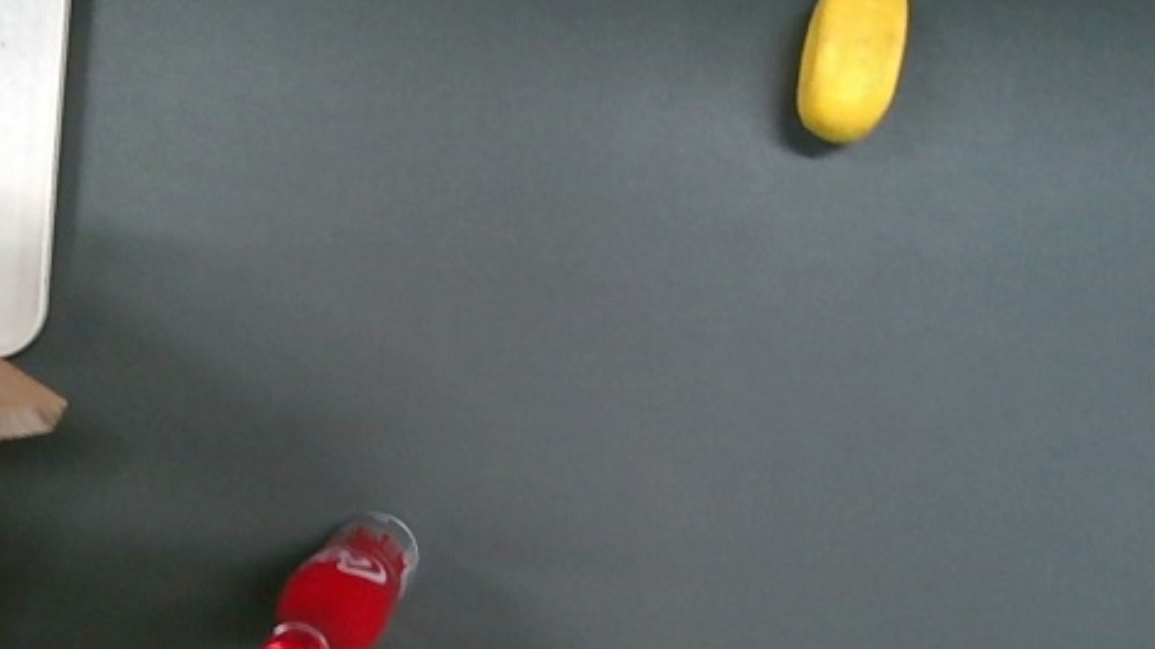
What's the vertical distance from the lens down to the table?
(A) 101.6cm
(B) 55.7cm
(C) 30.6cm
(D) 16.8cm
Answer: B
